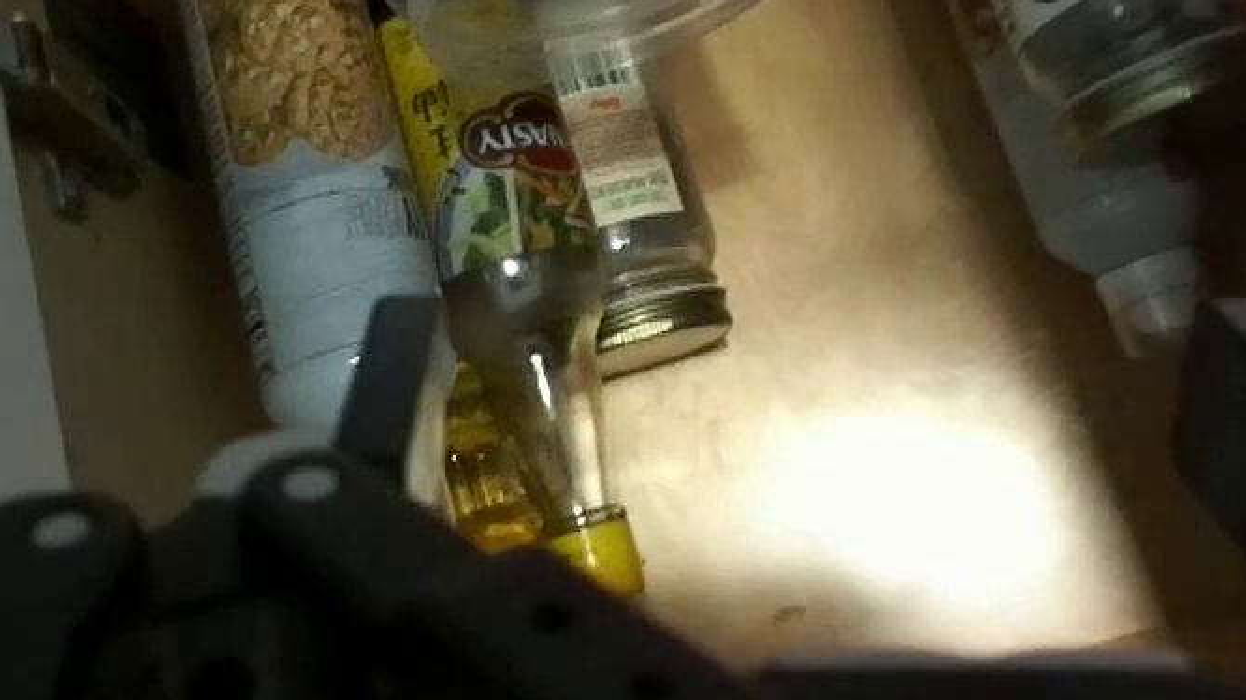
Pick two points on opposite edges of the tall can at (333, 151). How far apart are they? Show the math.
Physical size ≈ 5.5 cm
Edges: (213, 179), (399, 136)
Apparent size = √((399 - 213)² + (179 - 136)²) = 191 px
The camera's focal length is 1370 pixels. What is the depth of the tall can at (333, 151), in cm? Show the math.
Distance = focal length × physical size / apparent size = 1370 × 5.5 / 191 = 39.5 cm
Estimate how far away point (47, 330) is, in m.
0.309
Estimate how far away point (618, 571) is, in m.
0.425
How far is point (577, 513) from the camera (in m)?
0.434
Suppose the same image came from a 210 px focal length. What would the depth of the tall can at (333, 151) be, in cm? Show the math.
Distance = focal length × physical size / apparent size = 210 × 5.5 / 191 = 6.0 cm
